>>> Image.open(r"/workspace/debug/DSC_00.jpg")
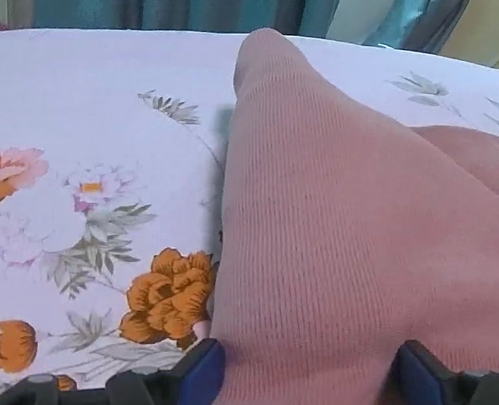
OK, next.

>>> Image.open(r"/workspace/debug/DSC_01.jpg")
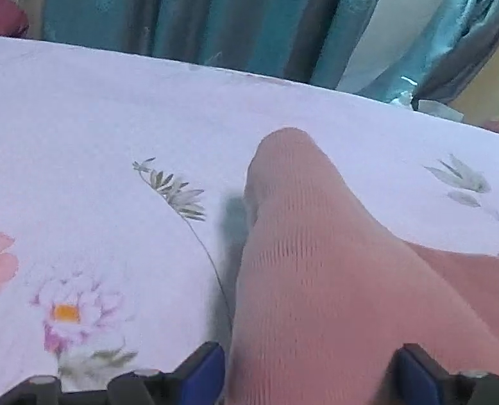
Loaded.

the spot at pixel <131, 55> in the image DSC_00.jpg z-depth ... 409 mm.
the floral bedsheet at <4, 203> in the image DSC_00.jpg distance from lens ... 232 mm.
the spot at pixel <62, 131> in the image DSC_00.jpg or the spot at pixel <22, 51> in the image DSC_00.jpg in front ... The spot at pixel <62, 131> in the image DSC_00.jpg.
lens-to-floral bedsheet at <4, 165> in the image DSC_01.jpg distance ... 263 mm.
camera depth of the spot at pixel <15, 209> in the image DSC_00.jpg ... 228 mm.
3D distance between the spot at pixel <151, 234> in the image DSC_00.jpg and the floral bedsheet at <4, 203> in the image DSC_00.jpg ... 87 mm.
